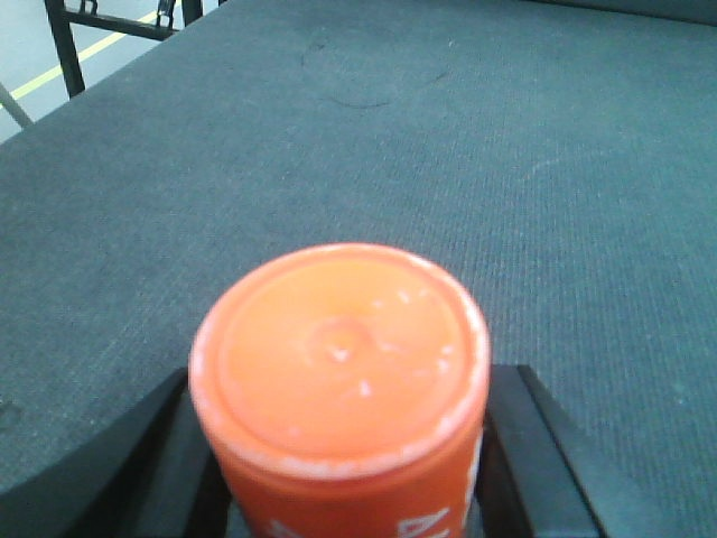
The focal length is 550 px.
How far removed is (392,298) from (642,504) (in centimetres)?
4.3

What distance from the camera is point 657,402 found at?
174 mm

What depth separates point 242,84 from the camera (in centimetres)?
31.8

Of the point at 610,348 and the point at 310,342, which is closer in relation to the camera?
the point at 310,342

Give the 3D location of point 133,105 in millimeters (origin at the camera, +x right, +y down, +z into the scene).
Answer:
(-110, -73, 290)

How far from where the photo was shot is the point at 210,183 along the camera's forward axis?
0.243 metres

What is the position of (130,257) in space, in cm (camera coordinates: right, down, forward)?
(-7.9, 0.4, 20.5)

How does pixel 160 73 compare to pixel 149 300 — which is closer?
pixel 149 300

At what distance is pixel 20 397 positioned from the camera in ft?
0.517

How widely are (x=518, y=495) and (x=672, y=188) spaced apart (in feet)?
0.805

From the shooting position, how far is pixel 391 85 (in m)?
0.332

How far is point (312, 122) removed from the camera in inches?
11.46

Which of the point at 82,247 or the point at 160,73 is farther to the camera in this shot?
the point at 160,73

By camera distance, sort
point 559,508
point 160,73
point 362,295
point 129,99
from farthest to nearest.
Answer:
point 160,73 → point 129,99 → point 362,295 → point 559,508

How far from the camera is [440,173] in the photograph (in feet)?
0.868

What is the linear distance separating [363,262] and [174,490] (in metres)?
0.045

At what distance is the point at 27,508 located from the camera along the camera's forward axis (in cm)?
6.4

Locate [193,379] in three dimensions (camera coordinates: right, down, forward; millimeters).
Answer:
(-22, 19, 81)

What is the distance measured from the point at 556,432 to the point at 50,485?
2.76 inches

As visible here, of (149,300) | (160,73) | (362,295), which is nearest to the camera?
(362,295)

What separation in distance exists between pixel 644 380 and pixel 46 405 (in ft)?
0.596

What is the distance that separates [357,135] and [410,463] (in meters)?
0.231

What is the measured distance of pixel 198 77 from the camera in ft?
1.053
